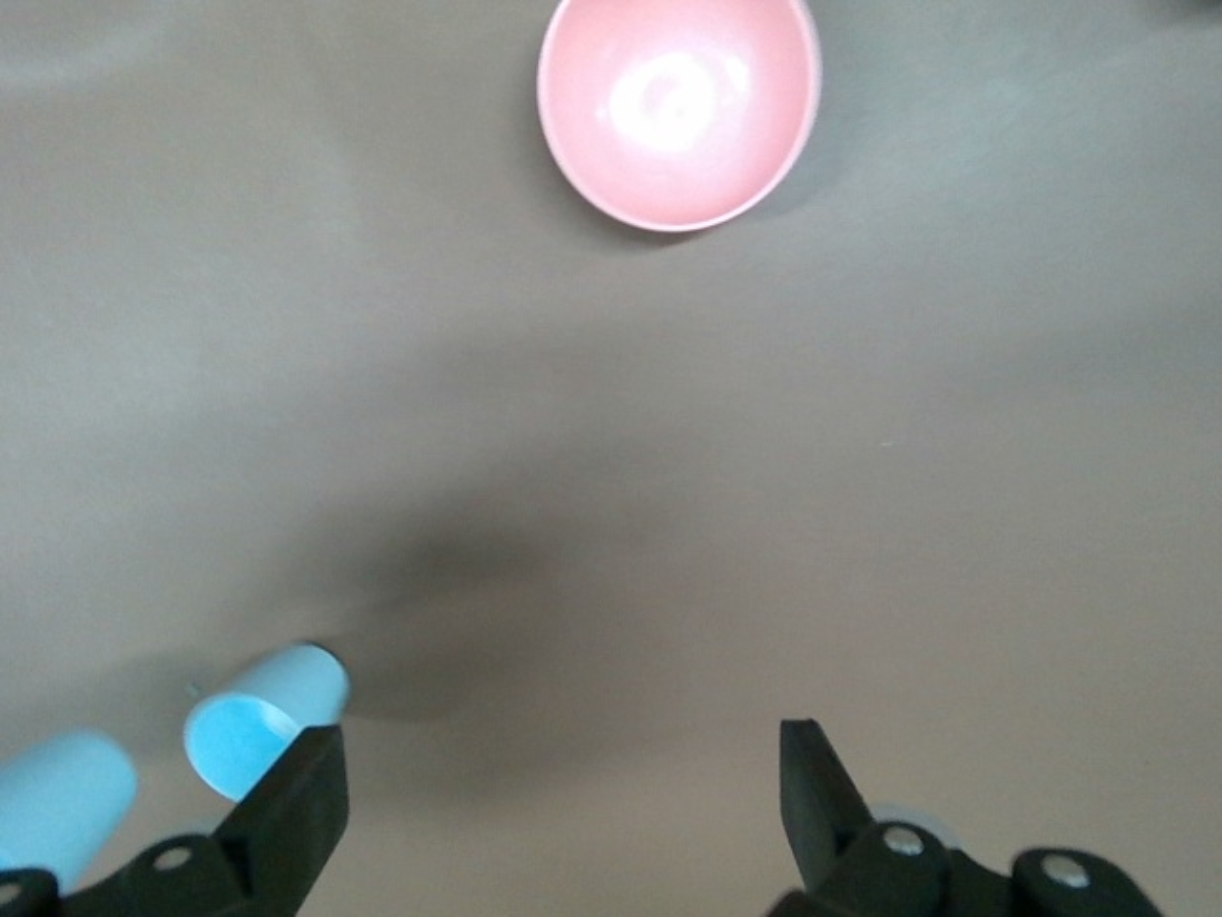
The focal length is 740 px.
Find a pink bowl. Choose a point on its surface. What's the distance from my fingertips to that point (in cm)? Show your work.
Where the fingertips would meet: at (566, 730), depth ≈ 16.4 cm
Pink bowl: at (676, 104), depth ≈ 39.4 cm
Ahead = object depth - fingertip depth = 39.4 - 16.4 = 23.0 cm
Right of the fingertips ≈ 4.4 cm
Down from the fingertips ≈ -25.1 cm
Straight-line distance = √(ahead² + right² + down²) = √(23.0² + 4.4² + (-25.1)²) = 34.3 cm
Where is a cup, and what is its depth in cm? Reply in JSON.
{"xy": [294, 688], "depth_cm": 45.4}
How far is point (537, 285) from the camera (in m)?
0.434
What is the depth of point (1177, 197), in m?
0.399
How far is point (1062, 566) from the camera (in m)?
0.463
